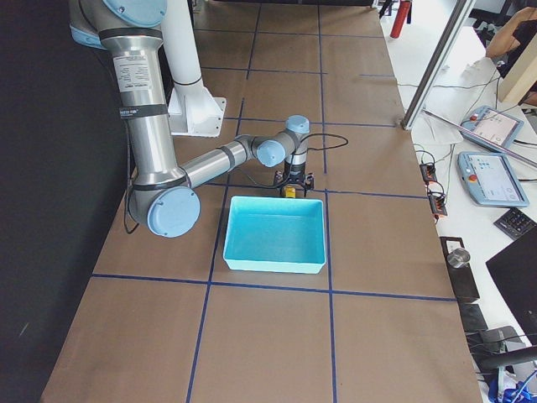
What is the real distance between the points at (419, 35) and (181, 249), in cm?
213.8
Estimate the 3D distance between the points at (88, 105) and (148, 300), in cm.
69.8
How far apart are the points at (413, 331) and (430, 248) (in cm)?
30.2
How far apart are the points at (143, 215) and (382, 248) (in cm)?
80.8
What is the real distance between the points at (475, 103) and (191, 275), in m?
1.721
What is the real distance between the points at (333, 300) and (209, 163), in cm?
58.0
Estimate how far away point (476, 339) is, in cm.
100.6
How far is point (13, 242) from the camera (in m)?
0.807
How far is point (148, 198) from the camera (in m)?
0.653
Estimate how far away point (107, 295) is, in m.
1.001
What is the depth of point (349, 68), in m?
1.721
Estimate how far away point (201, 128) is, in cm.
142.3
